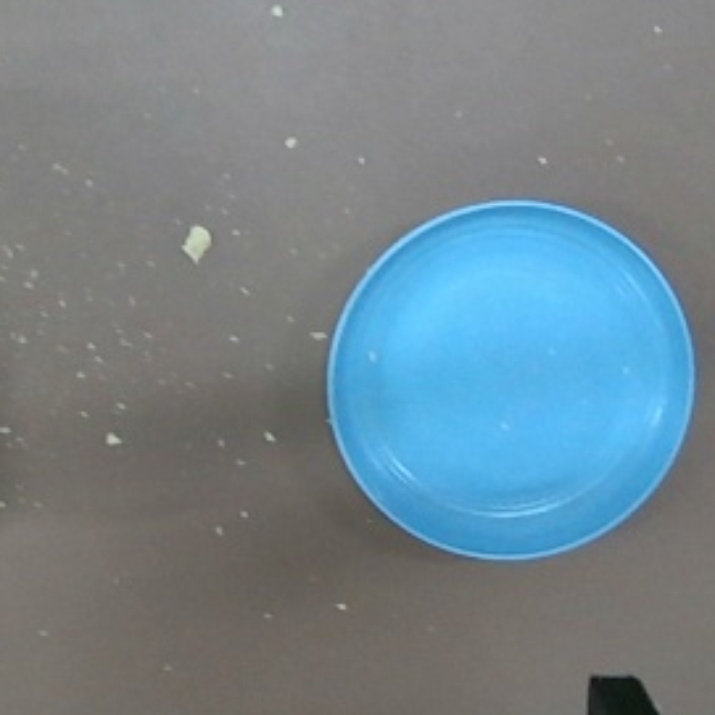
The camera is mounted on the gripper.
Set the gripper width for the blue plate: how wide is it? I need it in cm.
In reality, the blue plate is 19.8 cm wide.
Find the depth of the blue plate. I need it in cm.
The blue plate appears at a camera distance of 57.1 cm.
